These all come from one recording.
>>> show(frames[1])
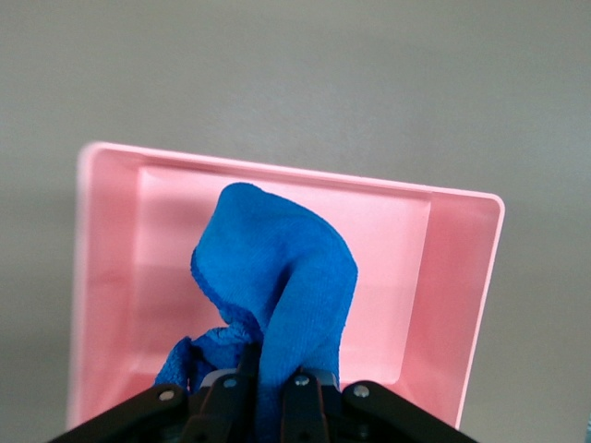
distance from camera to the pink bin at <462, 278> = 32.0 centimetres.
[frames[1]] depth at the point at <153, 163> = 32.5 centimetres.
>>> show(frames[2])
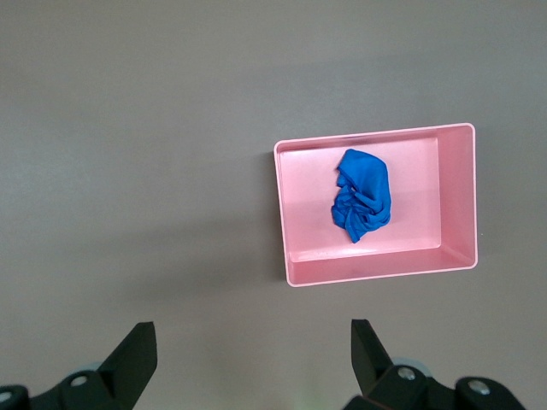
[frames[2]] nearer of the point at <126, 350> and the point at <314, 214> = The point at <126, 350>.
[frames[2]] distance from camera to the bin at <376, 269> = 58.9 centimetres.
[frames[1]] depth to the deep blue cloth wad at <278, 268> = 14.3 centimetres.
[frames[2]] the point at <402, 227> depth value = 63.8 centimetres.
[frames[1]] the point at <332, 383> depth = 12.2 centimetres.
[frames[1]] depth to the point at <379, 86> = 35.2 centimetres.
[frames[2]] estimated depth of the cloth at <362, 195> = 59.2 centimetres.
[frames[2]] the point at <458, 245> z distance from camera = 59.4 centimetres.
